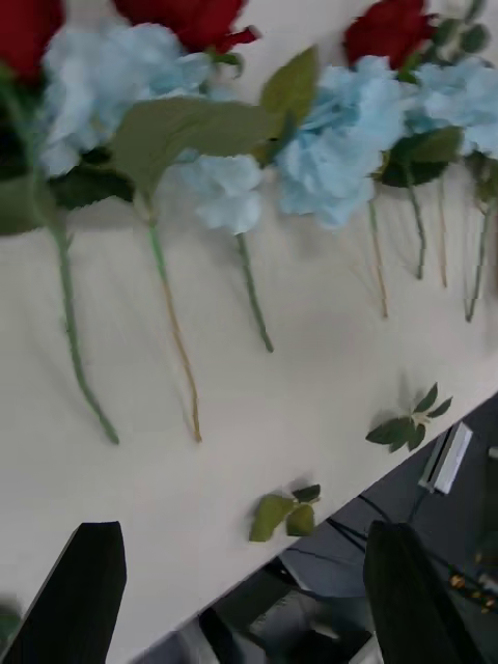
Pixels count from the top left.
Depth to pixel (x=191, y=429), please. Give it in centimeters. Approx. 36.8 centimetres
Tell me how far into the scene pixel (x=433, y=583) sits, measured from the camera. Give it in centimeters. Approx. 9.4 centimetres
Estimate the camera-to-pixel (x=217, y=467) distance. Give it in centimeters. Approx. 39.3 centimetres
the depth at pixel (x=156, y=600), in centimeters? Approx. 37.4 centimetres
